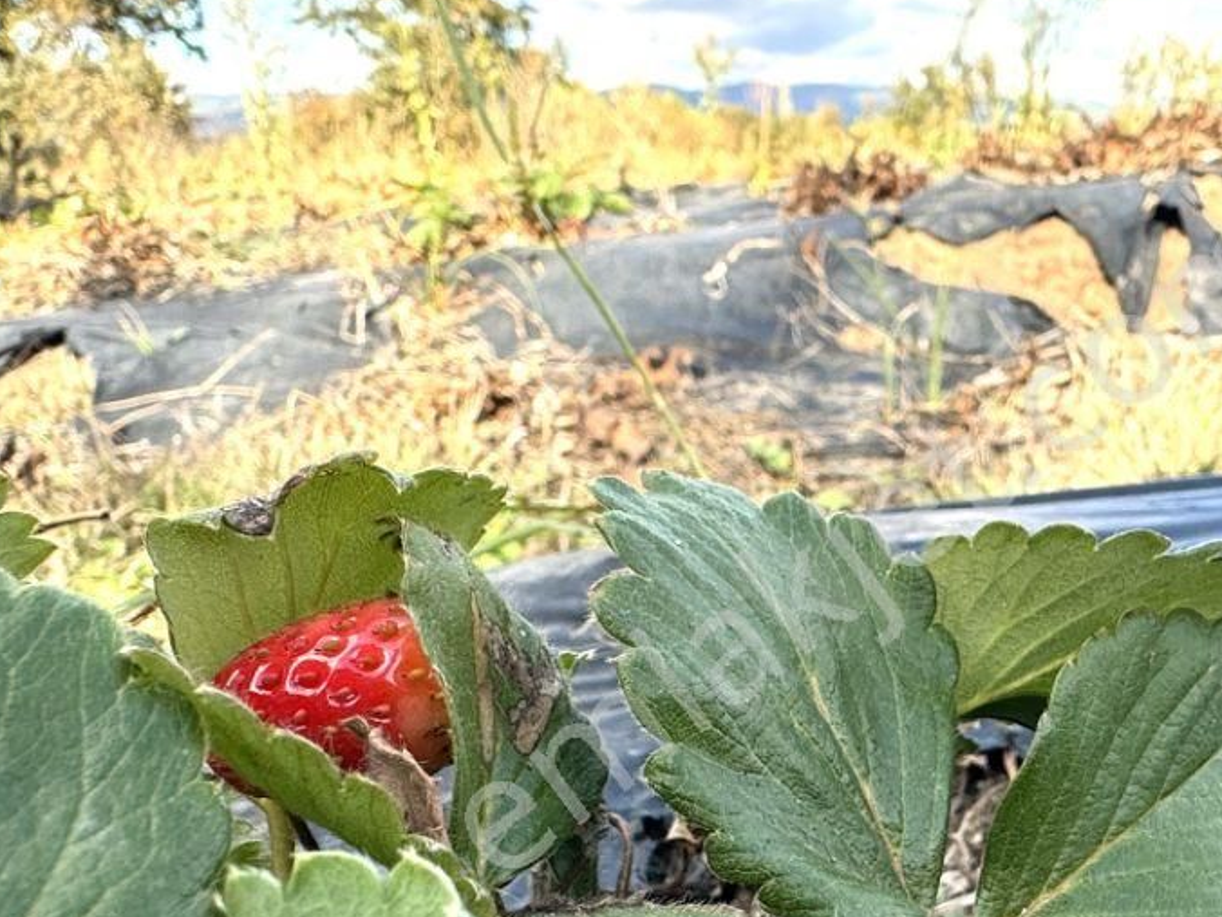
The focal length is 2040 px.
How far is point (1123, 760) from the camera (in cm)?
21.3
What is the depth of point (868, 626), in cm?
21.3
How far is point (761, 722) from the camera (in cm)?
20.6
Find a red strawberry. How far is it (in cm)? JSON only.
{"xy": [344, 682], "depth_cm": 21.1}
